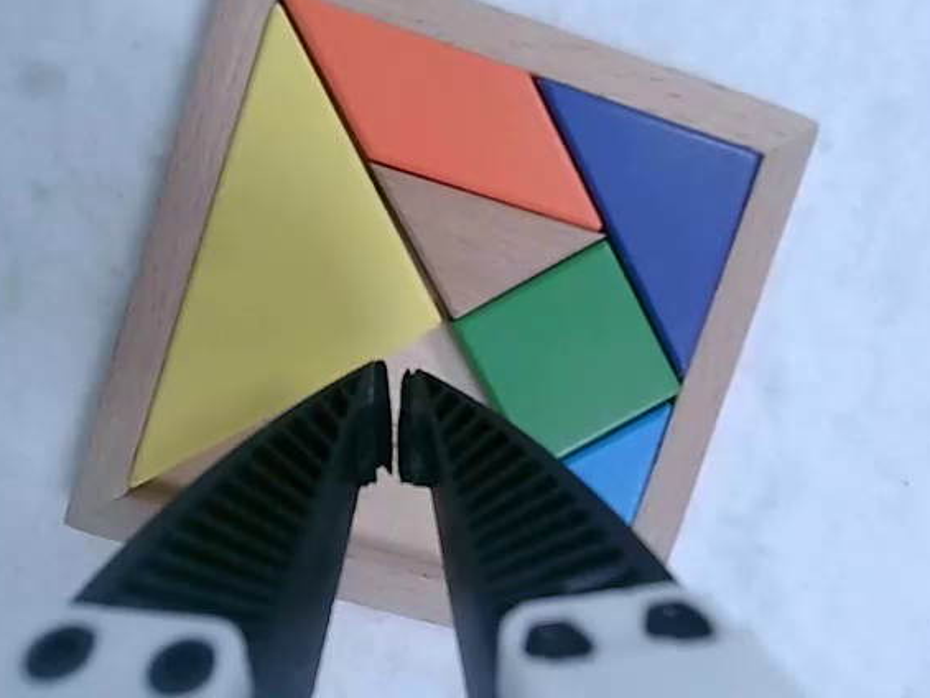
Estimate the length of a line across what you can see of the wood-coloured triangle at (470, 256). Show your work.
Physical span ≈ 2.4 cm
Edges: (453, 313), (488, 200)
Span in the image = √((488 − 453)² + (313 − 200)²) = 118 px
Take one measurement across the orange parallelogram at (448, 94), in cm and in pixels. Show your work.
Physical span ≈ 2.7 cm
Edges: (420, 176), (464, 50)
Span in the image = √((464 − 420)² + (176 − 50)²) = 133 px
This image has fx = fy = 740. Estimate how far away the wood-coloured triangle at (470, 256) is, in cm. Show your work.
Distance from the camera = focal length × physical span ÷ span in the image = 740 × 2.4 ÷ 118 = 15.1 cm
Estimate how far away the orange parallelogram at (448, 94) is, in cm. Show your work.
Distance from the camera = focal length × physical span ÷ span in the image = 740 × 2.7 ÷ 133 = 15.0 cm
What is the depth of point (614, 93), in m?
0.15
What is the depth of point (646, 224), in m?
0.15
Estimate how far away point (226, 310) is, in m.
0.15
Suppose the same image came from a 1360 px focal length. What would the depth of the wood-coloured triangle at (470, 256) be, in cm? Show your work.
Distance from the camera = focal length × physical span ÷ span in the image = 1360 × 2.4 ÷ 118 = 27.7 cm
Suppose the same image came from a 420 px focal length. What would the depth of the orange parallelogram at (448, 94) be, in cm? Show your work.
Distance from the camera = focal length × physical span ÷ span in the image = 420 × 2.7 ÷ 133 = 8.5 cm
